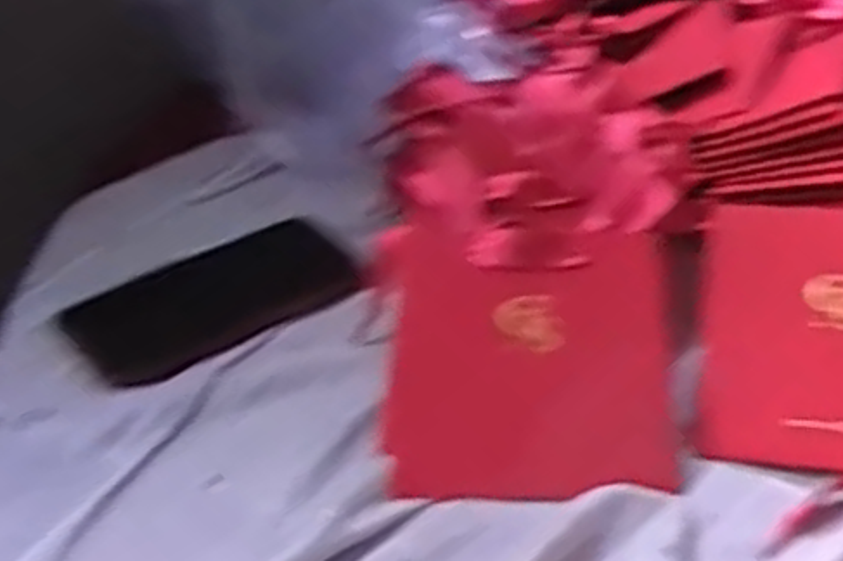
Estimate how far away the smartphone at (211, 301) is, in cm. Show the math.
Edges: (85, 359), (341, 247)
Physical span across the line of sight ≈ 16.0 cm
Span in pixels = √((341 - 85)² + (359 - 247)²) = 279 px
Focal length ≈ 1150 px
Depth = focal length · physical span / span in pixels = 1150 · 16.0 / 279 = 65.9 cm
